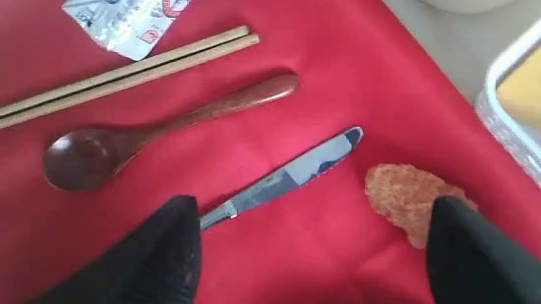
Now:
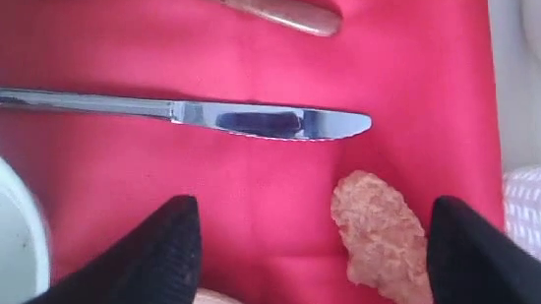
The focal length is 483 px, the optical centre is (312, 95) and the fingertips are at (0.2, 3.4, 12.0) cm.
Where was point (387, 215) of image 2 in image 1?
[409, 185]
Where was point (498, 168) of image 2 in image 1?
[463, 101]
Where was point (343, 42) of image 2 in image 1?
[307, 88]
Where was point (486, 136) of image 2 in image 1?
[439, 84]
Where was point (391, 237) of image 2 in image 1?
[421, 198]
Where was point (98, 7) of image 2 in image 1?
[136, 173]
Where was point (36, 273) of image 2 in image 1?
out of view
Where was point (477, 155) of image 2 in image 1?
[443, 102]
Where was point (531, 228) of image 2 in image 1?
[500, 129]
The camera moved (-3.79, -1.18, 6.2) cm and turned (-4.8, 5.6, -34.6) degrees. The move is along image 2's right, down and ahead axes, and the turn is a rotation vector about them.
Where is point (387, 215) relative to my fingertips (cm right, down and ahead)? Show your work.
Same point in image 1: (409, 185)
Lens distortion: small
Without the rotation = (409, 185) rotated by (4.8, -5.6, 34.6) degrees = (308, 170)
Shift in x = 308 - 387 = -79 px
Pixels from centre = 308 - 312 = -4 px
Depth = (focal length × move right - pixels from centre × move ahead) / shift = (483 × (-3.79) - (-4) × 6.2) / (-79) = (-1830.57 - (-24.8)) / (-79) = -1805.77 / (-79) = 22.9 cm
Right of the camera = (x - centre x) × depth / focal length = (387 - 312) × 22.9 / 483 = 3.6 cm
Down from the camera = (y - centre y) × depth / focal length = (215 - 95) × 22.9 / 483 = 5.7 cm
From the fingertips = (right, down, depth) - fingertips = (3.6, 5.7, 22.9) - (0.2, 3.4, 12.0) = (3.4, 2.3, 10.9) cm
If I closed now, would that point be between the fingertips? no
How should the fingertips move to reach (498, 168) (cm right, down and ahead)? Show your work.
Same point in image 1: (463, 101)
Lens distortion: small
Without the rotation = (463, 101) rotated by (4.8, -5.6, 34.6) degrees = (397, 132)
Shift in x = 397 - 498 = -101 px
Pixels from centre = 397 - 312 = 85 px
Depth = (focal length × move right - pixels from centre × move ahead) / shift = (483 × (-3.79) - 85 × 6.2) / (-101) = (-1830.57 - 527) / (-101) = -2357.57 / (-101) = 23.3 cm
Right of the camera = (x - centre x) × depth / focal length = (498 - 312) × 23.3 / 483 = 9.0 cm
Down from the camera = (y - centre y) × depth / focal length = (168 - 95) × 23.3 / 483 = 3.5 cm
From the fingertips = (right, down, depth) - fingertips = (9.0, 3.5, 23.3) - (0.2, 3.4, 12.0) = (8.8, 0.1, 11.3) cm
If I closed now, would that point be between the fingertips? no
